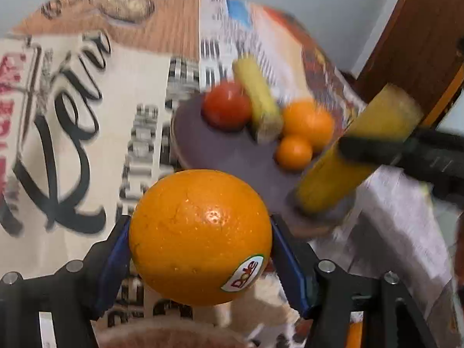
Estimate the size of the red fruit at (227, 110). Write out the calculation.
True span ~ 4.8 cm
Edge pixels: (214, 86), (238, 129)
Apparent span = sqrt((238 - 214)**2 + (129 - 86)**2) = 49 px
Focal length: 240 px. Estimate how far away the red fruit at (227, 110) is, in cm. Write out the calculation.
Distance = focal length * true span / apparent span = 240 * 4.8 / 49 = 23.5 cm
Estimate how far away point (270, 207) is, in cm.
18.5
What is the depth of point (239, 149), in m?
0.225
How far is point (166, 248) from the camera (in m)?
0.087
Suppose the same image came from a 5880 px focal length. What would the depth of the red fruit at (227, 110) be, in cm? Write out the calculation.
Distance = focal length * true span / apparent span = 5880 * 4.8 / 49 = 576.0 cm
